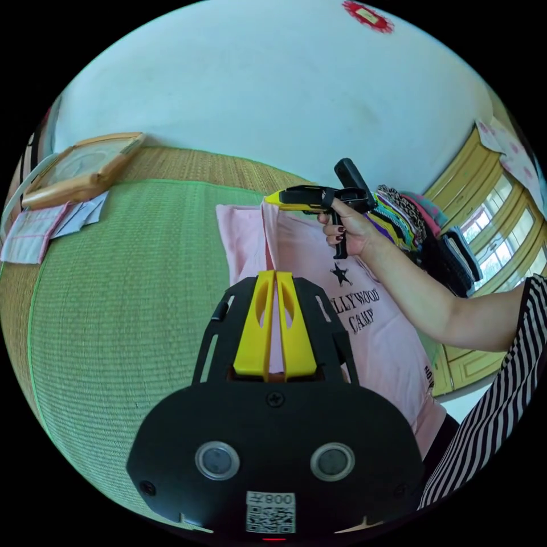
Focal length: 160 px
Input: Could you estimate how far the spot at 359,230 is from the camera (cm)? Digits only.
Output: 24.1
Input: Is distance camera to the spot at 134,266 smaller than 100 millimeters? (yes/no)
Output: no
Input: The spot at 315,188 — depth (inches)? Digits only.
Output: 8.9
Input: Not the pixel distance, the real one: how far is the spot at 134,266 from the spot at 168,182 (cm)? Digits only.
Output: 27.9
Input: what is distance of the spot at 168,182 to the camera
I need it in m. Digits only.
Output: 0.330
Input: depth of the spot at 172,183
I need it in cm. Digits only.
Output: 33.5
